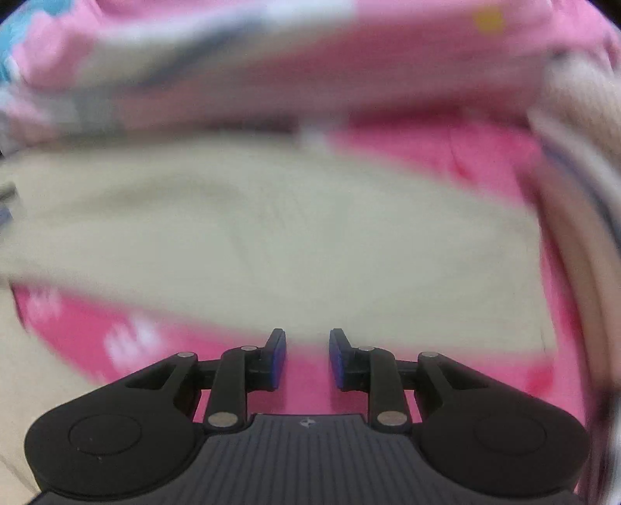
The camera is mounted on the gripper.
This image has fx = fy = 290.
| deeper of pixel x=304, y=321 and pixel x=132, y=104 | Pixel x=132, y=104 |
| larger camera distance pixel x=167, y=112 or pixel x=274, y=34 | Pixel x=167, y=112 |
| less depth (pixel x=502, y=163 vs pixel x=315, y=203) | Pixel x=315, y=203 |
